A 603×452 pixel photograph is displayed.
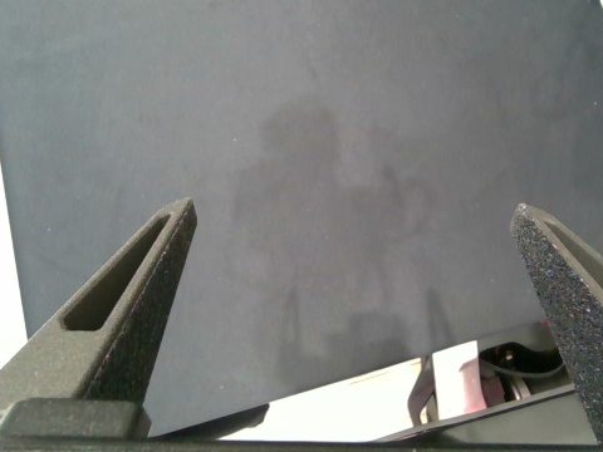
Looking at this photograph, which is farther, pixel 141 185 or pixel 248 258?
pixel 141 185

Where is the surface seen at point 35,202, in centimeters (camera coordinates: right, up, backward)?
(-23.0, 2.0, -36.2)

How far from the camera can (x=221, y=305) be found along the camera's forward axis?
327mm

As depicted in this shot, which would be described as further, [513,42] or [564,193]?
[513,42]

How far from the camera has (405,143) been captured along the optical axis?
327 mm

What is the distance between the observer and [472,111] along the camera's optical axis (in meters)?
0.324

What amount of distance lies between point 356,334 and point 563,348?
8.67 inches

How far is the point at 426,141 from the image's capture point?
0.325 m

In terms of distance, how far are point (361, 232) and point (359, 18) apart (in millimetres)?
188

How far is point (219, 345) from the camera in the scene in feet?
1.057

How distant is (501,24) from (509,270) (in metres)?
0.206

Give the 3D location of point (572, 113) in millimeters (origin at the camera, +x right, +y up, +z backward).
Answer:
(216, 90, -313)

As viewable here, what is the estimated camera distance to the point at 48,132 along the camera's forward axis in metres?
0.371

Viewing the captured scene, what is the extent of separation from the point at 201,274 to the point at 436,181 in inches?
7.96

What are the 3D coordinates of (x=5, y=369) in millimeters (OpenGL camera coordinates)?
(-49, -24, -70)

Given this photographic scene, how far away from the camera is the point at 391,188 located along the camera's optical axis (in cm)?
32.3

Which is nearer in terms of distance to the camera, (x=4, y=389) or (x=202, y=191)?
(x=4, y=389)

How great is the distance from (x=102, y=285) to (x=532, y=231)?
4.30 inches

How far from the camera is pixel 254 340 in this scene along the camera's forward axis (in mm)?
319

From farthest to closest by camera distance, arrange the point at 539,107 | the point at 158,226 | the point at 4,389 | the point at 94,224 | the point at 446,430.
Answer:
the point at 94,224 > the point at 539,107 > the point at 446,430 > the point at 158,226 > the point at 4,389

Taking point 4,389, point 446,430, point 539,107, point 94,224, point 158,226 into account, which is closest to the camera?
point 4,389

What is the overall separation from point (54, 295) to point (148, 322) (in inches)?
12.16

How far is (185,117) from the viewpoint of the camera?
356mm
